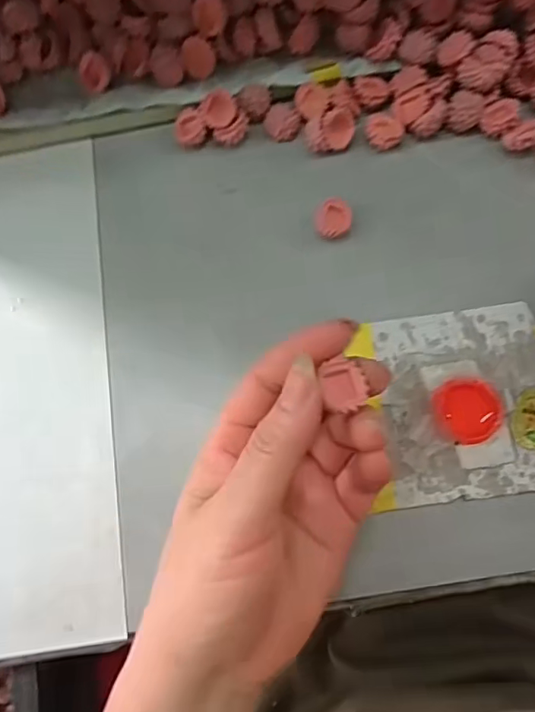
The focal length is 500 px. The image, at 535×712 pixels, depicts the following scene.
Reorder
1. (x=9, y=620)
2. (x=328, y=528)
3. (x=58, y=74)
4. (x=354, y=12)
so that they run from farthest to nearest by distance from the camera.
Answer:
(x=58, y=74) > (x=354, y=12) > (x=9, y=620) > (x=328, y=528)

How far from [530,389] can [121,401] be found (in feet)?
0.656

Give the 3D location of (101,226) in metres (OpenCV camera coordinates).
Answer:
(-0.093, -0.073, 0.280)

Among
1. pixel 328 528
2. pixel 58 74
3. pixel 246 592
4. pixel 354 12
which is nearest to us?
pixel 246 592

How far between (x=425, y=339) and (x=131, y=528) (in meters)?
0.170

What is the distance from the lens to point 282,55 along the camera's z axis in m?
0.277

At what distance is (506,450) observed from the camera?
0.751 feet

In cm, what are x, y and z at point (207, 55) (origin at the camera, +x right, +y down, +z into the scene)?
(-3.3, -16.5, 27.3)

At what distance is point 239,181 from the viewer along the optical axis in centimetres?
28.3

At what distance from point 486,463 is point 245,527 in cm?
12.4

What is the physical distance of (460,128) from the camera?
0.886 feet

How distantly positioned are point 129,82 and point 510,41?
20.3 cm

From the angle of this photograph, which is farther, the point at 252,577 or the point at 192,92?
the point at 192,92

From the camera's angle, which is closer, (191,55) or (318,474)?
(318,474)

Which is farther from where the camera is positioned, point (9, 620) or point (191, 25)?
point (191, 25)

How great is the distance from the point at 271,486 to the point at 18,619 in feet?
0.489

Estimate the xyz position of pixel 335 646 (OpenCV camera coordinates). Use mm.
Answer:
(42, 181, 310)

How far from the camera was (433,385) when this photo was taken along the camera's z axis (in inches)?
9.37

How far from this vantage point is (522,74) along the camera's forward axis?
269 mm

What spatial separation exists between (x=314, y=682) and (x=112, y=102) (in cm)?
36.9

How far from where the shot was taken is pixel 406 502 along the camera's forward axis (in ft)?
0.747

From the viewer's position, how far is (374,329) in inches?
9.78

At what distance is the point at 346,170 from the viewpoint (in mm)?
277
